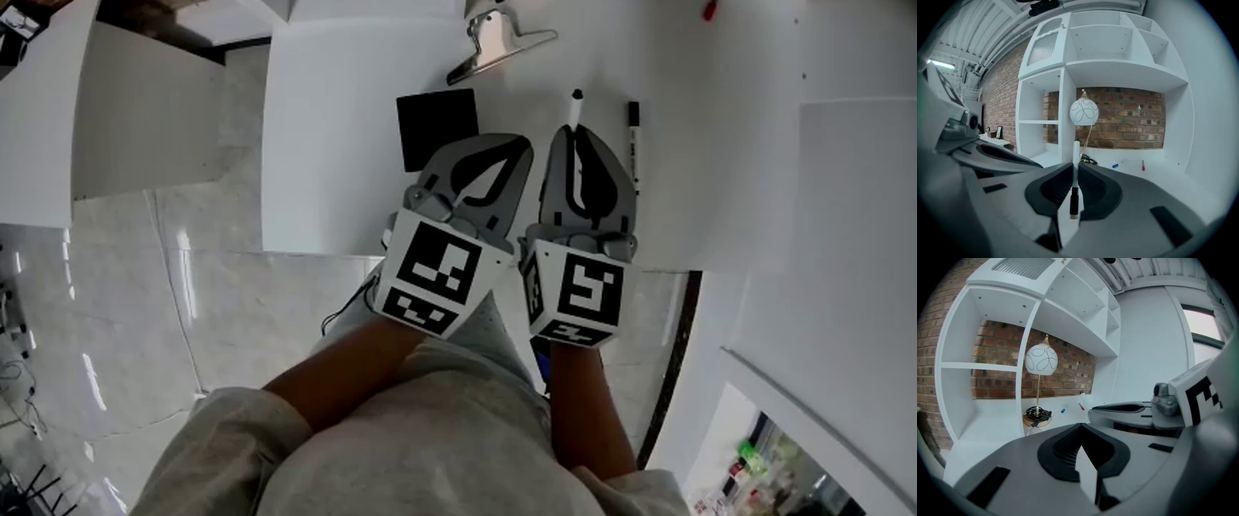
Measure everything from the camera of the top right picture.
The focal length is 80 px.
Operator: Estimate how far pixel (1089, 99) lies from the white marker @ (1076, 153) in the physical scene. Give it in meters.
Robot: Around 0.259 m, point to point.
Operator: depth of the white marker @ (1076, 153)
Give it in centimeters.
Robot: Looks like 11.4 cm.
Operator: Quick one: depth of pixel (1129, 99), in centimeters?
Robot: Somewhere near 49.4 cm.
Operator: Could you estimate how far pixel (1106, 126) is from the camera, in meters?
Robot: About 0.549 m.
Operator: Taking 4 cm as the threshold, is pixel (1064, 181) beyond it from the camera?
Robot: yes
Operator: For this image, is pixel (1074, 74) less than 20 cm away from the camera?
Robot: no
